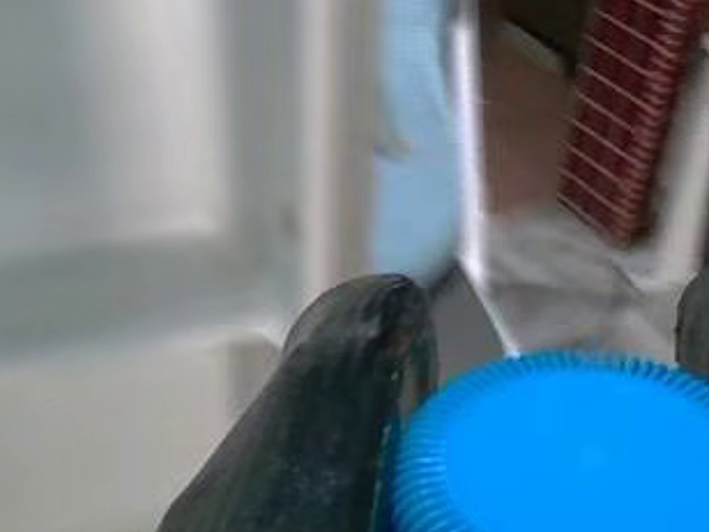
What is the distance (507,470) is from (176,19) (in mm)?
354

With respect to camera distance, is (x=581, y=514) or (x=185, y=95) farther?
(x=185, y=95)

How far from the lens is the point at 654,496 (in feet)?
0.208

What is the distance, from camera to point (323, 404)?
71 millimetres

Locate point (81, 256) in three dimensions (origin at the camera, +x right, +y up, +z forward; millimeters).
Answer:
(-121, 4, 439)

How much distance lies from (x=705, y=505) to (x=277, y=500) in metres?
0.029

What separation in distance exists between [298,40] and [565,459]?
0.322m

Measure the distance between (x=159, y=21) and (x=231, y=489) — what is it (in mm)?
352

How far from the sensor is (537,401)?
72mm

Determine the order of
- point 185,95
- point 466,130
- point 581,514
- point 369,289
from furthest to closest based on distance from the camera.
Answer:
point 466,130
point 185,95
point 369,289
point 581,514

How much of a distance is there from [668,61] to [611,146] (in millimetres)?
187

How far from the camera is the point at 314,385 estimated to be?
0.236 ft

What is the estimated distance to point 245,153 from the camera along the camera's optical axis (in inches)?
16.85

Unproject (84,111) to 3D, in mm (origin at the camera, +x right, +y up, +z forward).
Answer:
(-112, 65, 408)

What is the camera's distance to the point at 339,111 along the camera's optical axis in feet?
1.274

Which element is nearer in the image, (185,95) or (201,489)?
(201,489)

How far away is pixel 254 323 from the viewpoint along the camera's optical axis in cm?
43.8

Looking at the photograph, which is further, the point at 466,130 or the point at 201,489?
the point at 466,130

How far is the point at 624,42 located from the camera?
1376mm

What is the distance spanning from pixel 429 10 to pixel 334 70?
41.3cm

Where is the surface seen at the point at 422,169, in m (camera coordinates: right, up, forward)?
(0.055, 0.077, 0.747)

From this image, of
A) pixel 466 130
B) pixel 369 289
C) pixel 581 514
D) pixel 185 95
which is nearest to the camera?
pixel 581 514

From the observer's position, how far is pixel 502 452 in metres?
0.068
